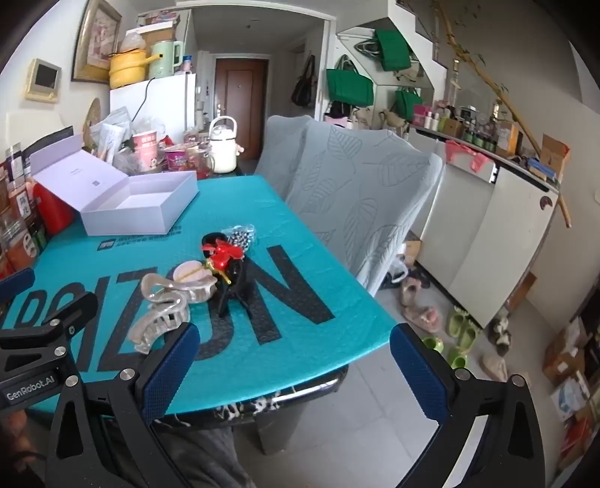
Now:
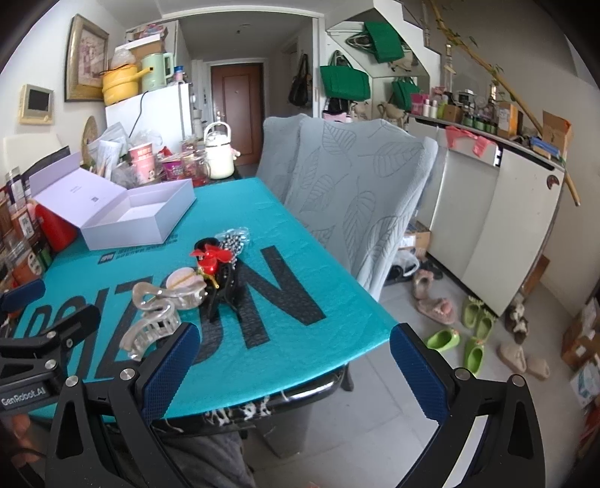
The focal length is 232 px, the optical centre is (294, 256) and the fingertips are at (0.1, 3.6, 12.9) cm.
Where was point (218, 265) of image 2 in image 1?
[229, 261]
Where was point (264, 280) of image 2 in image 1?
[272, 278]
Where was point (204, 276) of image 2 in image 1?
[213, 271]
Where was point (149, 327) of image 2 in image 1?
[159, 320]
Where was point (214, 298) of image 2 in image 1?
[225, 293]
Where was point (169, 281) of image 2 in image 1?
[176, 274]
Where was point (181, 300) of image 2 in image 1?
[191, 293]
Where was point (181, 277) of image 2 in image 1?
[189, 270]
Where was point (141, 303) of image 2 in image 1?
[151, 294]
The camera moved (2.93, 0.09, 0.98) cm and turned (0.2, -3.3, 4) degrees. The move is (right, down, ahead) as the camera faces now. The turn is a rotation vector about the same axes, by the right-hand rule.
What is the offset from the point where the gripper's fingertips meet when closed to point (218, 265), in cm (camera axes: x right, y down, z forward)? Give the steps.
Match in image 1: (229, 261)
Lens distortion: small
Corrected for the turn = (229, 261) rotated by (-0.2, 3.3, -4) degrees = (244, 266)
Shift in x = 244 - 218 = 26 px
Pixels from centre = 244 - 294 = -50 px
Depth = (focal length * move right - pixels from centre * move ahead) / shift = (232 * 2.93 - (-50) * 0.98) / 26 = (679.76 - (-49)) / 26 = 728.76 / 26 = 28.0 cm
Right of the camera ~ -9.6 cm
Down from the camera ~ 1.1 cm
From the fingertips = (right, down, depth) - fingertips = (-9.6, 1.1, 28.0) - (0.1, 3.6, 12.9) = (-9.7, -2.5, 15.1) cm
Between the fingers? no
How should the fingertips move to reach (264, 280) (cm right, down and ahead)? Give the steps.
Match in image 1: (272, 278)
Lens distortion: small
Corrected for the turn = (272, 278) rotated by (-0.2, 3.3, -4) degrees = (287, 280)
Shift in x = 287 - 264 = 23 px
Pixels from centre = 287 - 294 = -7 px
Depth = (focal length * move right - pixels from centre * move ahead) / shift = (232 * 2.93 - (-7) * 0.98) / 23 = (679.76 - (-6.86)) / 23 = 686.62 / 23 = 29.9 cm
Right of the camera = (x - centre x) * depth / focal length = (264 - 294) * 29.9 / 232 = -3.9 cm
Down from the camera = (y - centre y) * depth / focal length = (280 - 256) * 29.9 / 232 = 3.1 cm
From the fingertips = (right, down, depth) - fingertips = (-3.9, 3.1, 29.9) - (0.1, 3.6, 12.9) = (-4.0, -0.5, 17.0) cm
Between the fingers? no
